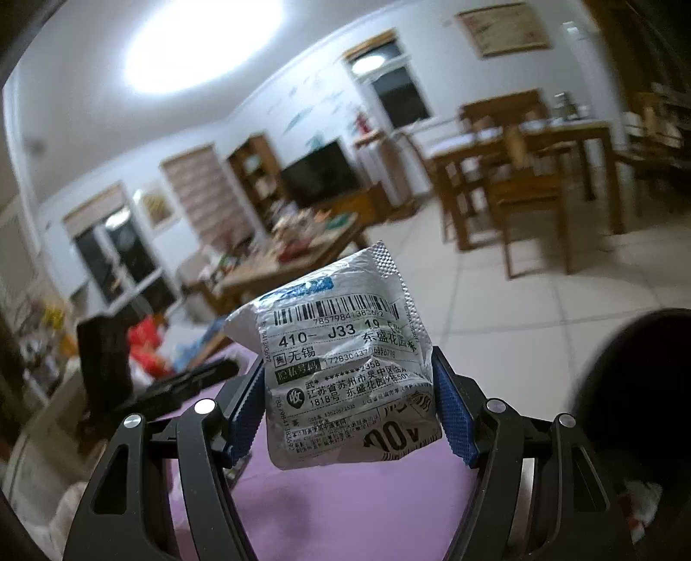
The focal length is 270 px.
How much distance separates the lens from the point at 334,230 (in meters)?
2.116

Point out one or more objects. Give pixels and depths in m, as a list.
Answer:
- crumpled silver parcel bag [346,341]: 0.107 m

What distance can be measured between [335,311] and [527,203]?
4.829 ft

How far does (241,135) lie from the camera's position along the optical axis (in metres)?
3.825

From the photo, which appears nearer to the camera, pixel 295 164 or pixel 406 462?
pixel 406 462

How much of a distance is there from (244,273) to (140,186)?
239.7cm

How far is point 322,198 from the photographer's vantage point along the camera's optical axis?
360.5 centimetres

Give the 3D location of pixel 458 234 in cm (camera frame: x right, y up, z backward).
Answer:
(83.4, 40.4, -184.6)

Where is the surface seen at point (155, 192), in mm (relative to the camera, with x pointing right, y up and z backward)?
(-2752, 1396, -2940)

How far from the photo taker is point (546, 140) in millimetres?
1010

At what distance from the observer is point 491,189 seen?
1320 millimetres

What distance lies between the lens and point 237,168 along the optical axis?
12.801ft

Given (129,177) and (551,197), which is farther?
(129,177)

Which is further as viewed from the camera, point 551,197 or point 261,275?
point 261,275

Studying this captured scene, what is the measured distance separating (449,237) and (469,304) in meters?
0.967

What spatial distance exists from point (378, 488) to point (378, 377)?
148 mm

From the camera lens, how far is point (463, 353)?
3.723 ft

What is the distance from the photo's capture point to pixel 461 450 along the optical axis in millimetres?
73
